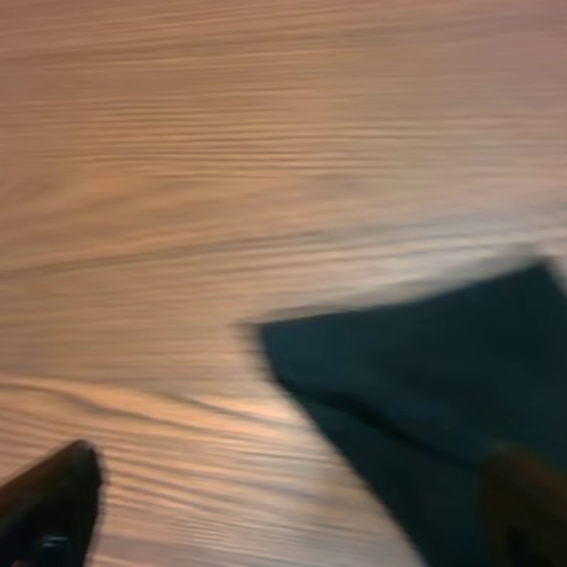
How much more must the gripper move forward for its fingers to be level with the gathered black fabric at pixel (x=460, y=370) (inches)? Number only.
5.1
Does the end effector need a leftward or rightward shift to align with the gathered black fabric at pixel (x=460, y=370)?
right
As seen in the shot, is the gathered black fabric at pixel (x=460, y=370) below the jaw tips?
no
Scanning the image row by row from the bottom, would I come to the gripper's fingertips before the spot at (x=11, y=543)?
no
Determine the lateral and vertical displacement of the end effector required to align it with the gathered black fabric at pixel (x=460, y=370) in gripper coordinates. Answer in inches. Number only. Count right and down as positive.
[3.1, 2.6]
